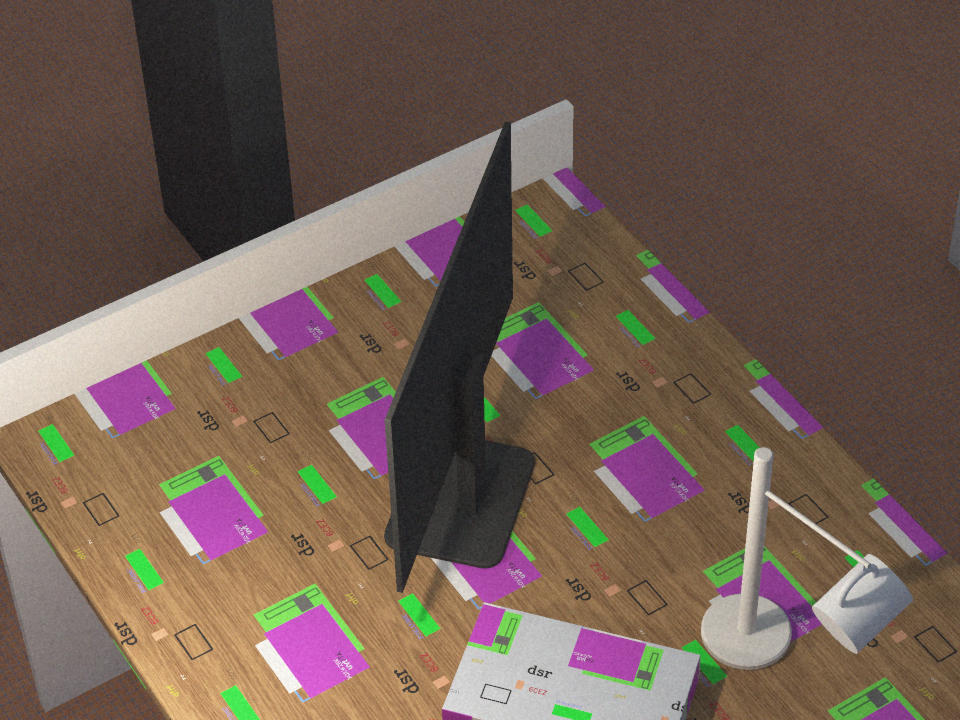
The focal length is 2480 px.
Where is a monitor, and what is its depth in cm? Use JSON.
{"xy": [454, 402], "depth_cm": 328.9}
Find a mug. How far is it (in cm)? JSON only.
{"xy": [862, 604], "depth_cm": 301.1}
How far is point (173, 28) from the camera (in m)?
4.34
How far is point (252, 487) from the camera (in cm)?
350.8
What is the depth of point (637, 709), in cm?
317.5
